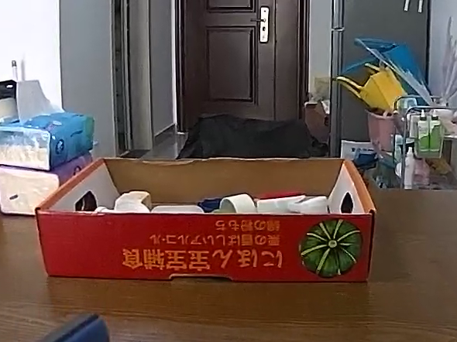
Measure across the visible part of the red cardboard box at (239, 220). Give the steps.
Physical size ≈ 32.6 cm
Endpoints: (37, 220), (373, 220)
Size in the image = 373 - 37 = 336 px
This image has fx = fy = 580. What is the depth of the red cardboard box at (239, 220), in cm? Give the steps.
Distance = focal length · physical size / size in the image = 580 · 32.6 / 336 = 56.3 cm
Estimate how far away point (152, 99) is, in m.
4.37
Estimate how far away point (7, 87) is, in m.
0.75
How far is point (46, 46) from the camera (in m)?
2.82
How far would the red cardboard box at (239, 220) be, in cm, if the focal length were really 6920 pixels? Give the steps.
Distance = focal length · physical size / size in the image = 6920 · 32.6 / 336 = 671.4 cm
